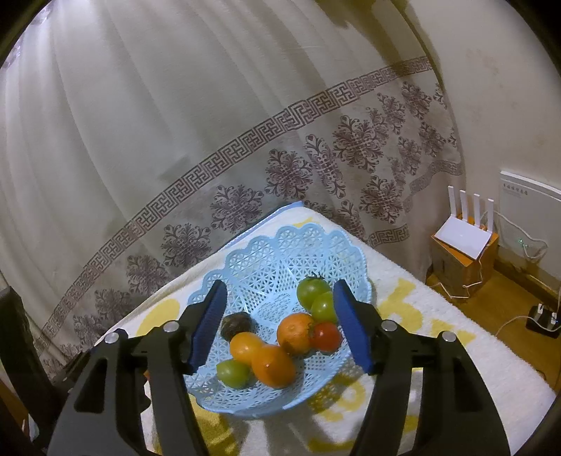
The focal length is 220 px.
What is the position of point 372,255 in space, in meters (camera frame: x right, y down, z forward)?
(0.106, 0.029, 0.228)

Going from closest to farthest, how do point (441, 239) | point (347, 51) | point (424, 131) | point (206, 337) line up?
1. point (206, 337)
2. point (347, 51)
3. point (424, 131)
4. point (441, 239)

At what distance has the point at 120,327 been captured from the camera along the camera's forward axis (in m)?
0.412

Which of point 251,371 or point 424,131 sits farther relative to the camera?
point 424,131

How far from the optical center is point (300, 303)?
20.8 centimetres

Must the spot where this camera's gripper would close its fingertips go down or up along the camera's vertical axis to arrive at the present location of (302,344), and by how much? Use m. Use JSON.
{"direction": "down", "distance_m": 0.059}

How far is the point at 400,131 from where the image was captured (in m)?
0.558

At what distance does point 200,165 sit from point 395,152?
0.537 metres

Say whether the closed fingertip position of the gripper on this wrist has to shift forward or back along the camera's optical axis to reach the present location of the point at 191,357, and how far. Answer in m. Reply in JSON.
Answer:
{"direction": "back", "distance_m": 0.065}

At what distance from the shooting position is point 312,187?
1.732 ft

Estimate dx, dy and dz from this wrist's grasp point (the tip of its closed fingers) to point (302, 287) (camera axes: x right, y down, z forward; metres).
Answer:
(0.021, 0.020, 0.075)

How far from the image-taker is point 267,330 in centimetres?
21.8

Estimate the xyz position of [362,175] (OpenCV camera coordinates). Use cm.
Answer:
(20.2, -13.2, 48.1)

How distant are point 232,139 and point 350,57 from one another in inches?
15.80

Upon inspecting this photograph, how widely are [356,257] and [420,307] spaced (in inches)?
2.92

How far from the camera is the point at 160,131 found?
0.389m

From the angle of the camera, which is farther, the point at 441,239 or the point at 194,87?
the point at 441,239

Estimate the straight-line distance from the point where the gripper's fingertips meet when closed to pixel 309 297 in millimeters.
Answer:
77

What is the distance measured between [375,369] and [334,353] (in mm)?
96

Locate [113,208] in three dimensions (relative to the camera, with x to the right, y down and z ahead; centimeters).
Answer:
(-39.9, -5.1, 40.5)

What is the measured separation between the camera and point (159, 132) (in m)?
0.389

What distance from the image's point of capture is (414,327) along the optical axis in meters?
0.136

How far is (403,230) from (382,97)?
1.301 feet

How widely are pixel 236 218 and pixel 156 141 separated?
10.60 inches

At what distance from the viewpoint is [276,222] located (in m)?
0.413

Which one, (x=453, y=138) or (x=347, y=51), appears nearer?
(x=347, y=51)

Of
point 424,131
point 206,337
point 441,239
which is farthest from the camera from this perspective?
point 441,239
